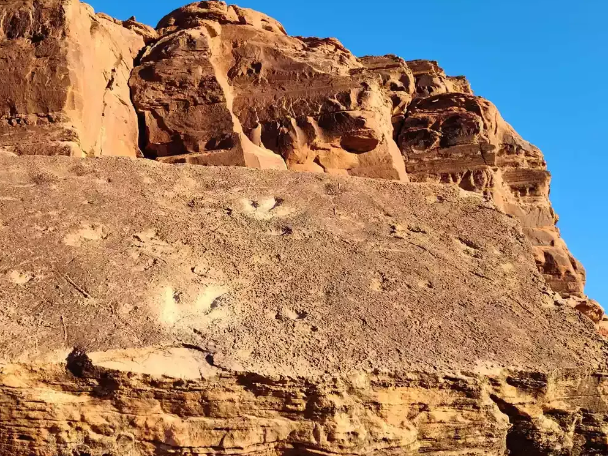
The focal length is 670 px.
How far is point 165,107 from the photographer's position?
8632mm

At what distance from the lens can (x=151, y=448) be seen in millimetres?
3548

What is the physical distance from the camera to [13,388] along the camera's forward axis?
11.0ft

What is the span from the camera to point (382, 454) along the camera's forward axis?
379 centimetres

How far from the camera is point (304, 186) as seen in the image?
5734mm

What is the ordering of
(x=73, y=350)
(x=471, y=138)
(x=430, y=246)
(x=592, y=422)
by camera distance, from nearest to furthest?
(x=73, y=350)
(x=592, y=422)
(x=430, y=246)
(x=471, y=138)

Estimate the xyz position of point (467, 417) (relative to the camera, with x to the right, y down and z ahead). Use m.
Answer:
(0.95, 1.11, 3.96)

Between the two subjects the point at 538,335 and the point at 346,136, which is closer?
the point at 538,335

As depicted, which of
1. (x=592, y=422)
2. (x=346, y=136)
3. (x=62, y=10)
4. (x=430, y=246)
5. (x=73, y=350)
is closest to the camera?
(x=73, y=350)

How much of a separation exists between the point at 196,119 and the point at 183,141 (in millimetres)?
340

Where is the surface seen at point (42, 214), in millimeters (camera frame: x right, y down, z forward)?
(-1897, -98, 4754)

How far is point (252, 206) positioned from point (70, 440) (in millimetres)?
2449

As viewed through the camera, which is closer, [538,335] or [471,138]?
[538,335]

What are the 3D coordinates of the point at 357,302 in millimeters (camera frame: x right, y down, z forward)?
(347, 490, 4418)

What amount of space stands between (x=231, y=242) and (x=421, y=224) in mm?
1635

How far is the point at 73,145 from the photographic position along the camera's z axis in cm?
688

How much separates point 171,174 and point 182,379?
249 cm

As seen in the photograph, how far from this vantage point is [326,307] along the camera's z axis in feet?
14.2

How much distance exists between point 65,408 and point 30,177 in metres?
2.40

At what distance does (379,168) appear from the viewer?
9412mm

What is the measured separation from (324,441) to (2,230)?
262 cm

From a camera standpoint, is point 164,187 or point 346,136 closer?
point 164,187

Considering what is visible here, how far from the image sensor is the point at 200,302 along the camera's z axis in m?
4.19
